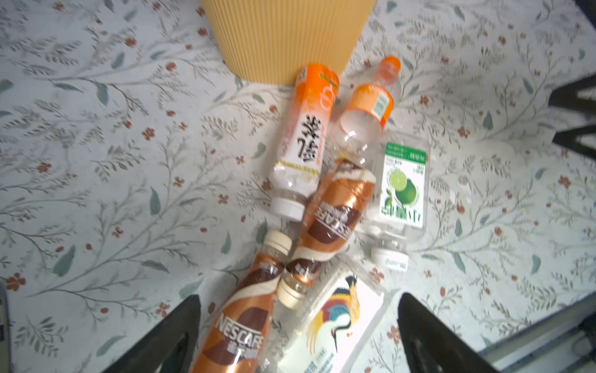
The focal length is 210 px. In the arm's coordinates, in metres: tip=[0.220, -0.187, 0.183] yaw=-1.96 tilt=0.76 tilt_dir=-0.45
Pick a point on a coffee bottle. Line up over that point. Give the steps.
Coffee bottle: at (336, 210)
Spot straight below the gripper: (287, 277)
Offset right in the image ≈ 0.050 m
Offset up in the image ≈ 0.063 m
Image right, in the arm's axes = (cos(yaw), sin(yaw)) = (cos(-1.96), sin(-1.96)) = (-0.379, -0.925)
Image up, in the arm's axes = (-sin(yaw), cos(yaw)) = (0.925, -0.379)
Move = offset right · image right + offset up · image up = 0.050 · (-0.379, -0.925) + 0.063 · (0.925, -0.379) = (0.039, -0.070) m
New position = tip + move = (0.220, -0.187) + (0.039, -0.070) = (0.259, -0.257) m
Distance to move = √(0.039² + (-0.070)²) = 0.080 m
Lined up to begin with (within 0.02 m)? 0.080 ≥ 0.02, so no
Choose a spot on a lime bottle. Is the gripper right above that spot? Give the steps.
Lime bottle: at (402, 190)
Spot straight below the gripper: (287, 277)
Offset right in the image ≈ 0.138 m
Offset up in the image ≈ 0.090 m
Image right, in the arm's axes = (cos(yaw), sin(yaw)) = (cos(-1.96), sin(-1.96)) = (-0.379, -0.925)
Image up, in the arm's axes = (-sin(yaw), cos(yaw)) = (0.925, -0.379)
Move = offset right · image right + offset up · image up = 0.138 · (-0.379, -0.925) + 0.090 · (0.925, -0.379) = (0.031, -0.162) m
New position = tip + move = (0.220, -0.187) + (0.031, -0.162) = (0.251, -0.349) m
Distance to move = √(0.031² + (-0.162)²) = 0.165 m
Lined up (within 0.02 m)? 0.165 ≥ 0.02, so no
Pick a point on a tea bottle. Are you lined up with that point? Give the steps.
Tea bottle: at (303, 135)
Spot straight below the gripper: (287, 277)
Offset right in the image ≈ 0.016 m
Offset up in the image ≈ 0.145 m
Image right, in the arm's axes = (cos(yaw), sin(yaw)) = (cos(-1.96), sin(-1.96)) = (-0.379, -0.925)
Image up, in the arm's axes = (-sin(yaw), cos(yaw)) = (0.925, -0.379)
Move = offset right · image right + offset up · image up = 0.016 · (-0.379, -0.925) + 0.145 · (0.925, -0.379) = (0.128, -0.070) m
New position = tip + move = (0.220, -0.187) + (0.128, -0.070) = (0.348, -0.257) m
Distance to move = √(0.128² + (-0.070)²) = 0.146 m
Lined up (within 0.02 m)? 0.146 ≥ 0.02, so no
